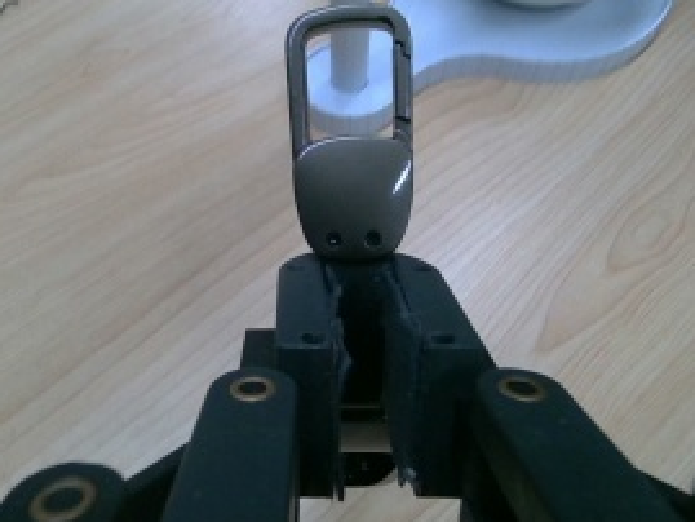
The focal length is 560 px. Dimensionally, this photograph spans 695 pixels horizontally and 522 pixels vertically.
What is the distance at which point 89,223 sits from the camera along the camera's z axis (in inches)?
10.78

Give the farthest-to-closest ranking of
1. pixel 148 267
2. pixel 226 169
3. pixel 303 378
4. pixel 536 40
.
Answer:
pixel 536 40, pixel 226 169, pixel 148 267, pixel 303 378

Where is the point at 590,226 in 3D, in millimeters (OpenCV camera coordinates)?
(117, -17, 284)

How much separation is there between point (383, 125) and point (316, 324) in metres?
0.232

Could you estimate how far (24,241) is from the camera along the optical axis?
26.8cm

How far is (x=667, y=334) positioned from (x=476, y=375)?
0.707 ft

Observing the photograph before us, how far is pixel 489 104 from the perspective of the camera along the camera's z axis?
318mm

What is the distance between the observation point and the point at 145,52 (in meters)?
0.330

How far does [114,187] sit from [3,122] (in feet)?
0.280

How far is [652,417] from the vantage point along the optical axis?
241 mm

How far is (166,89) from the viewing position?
0.316m

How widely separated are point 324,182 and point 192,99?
0.227 meters

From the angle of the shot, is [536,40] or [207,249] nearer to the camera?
[207,249]

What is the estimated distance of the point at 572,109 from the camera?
1.044 feet

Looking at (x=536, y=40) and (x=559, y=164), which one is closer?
(x=559, y=164)

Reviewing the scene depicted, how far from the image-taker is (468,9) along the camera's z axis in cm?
33.1

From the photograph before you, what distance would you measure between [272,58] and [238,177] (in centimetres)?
8.7

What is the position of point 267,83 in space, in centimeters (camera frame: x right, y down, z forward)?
(-4.7, -10.2, 32.1)

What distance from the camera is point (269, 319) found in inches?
9.99

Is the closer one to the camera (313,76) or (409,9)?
(313,76)

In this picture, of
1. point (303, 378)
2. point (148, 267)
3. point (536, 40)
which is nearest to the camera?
point (303, 378)

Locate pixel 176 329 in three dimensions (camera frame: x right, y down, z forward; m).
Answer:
(-0.078, 0.031, 0.250)

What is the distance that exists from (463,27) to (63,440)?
295 millimetres
